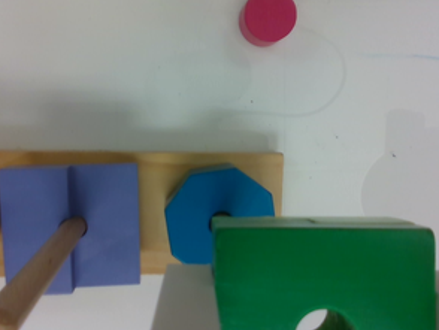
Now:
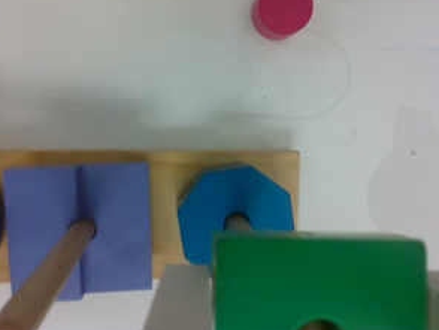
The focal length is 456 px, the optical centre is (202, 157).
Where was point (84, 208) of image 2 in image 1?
[75, 206]
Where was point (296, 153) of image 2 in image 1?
[280, 155]
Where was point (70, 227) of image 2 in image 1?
[62, 225]
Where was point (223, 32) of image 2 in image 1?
[211, 38]
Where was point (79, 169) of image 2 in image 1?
[71, 169]
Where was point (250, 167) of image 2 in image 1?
[234, 169]
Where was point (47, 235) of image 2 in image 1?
[39, 231]
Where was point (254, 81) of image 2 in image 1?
[241, 85]
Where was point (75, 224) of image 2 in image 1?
[66, 222]
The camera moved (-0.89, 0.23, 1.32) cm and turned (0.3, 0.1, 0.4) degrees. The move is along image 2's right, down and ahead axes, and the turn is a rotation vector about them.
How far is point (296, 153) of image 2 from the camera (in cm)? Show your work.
In image 1: (280, 155)
Lens distortion: small
Without the rotation = (280, 155) rotated by (-0.3, -0.1, -0.4) degrees = (279, 157)
Disparity in x = 279 - 296 = -17 px
Pixels from centre = 279 - 202 = 77 px
Depth = (focal length × move right - pixels from centre × move ahead) / disparity = (456 × (-0.89) - 77 × 1.32) / (-17) = (-405.84 - 101.64) / (-17) = -507.48 / (-17) = 29.9 cm
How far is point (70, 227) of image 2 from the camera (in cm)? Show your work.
In image 1: (62, 225)
Lens distortion: small
Without the rotation = (62, 225) rotated by (-0.3, -0.1, -0.4) degrees = (62, 228)
Disparity in x = 62 - 70 = -8 px, too small to triangulate
Depth ≈ 25.0 cm
